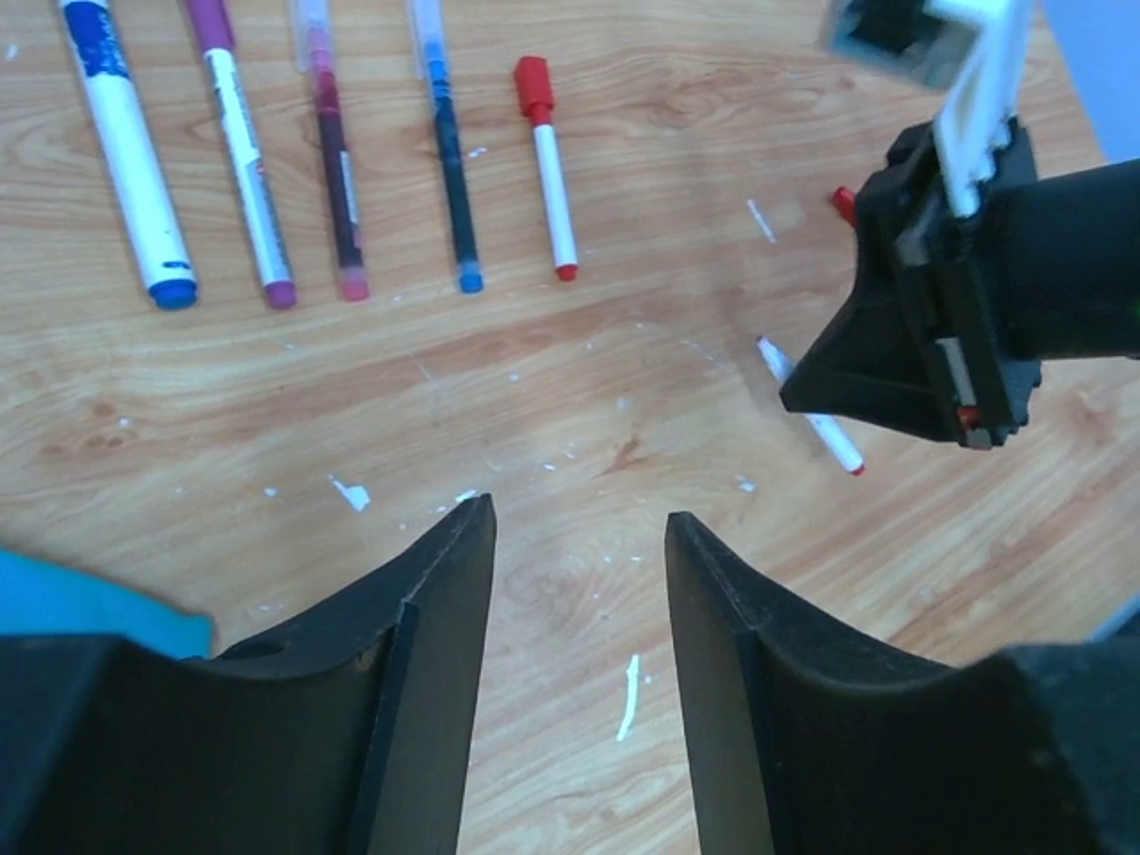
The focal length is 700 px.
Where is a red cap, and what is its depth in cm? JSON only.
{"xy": [531, 75], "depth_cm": 31.3}
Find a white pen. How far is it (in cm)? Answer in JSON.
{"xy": [116, 111], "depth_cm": 23.4}
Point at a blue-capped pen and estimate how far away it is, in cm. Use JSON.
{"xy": [430, 52], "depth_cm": 29.8}
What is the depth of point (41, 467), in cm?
21.7
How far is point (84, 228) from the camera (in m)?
0.23
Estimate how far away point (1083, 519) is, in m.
0.44
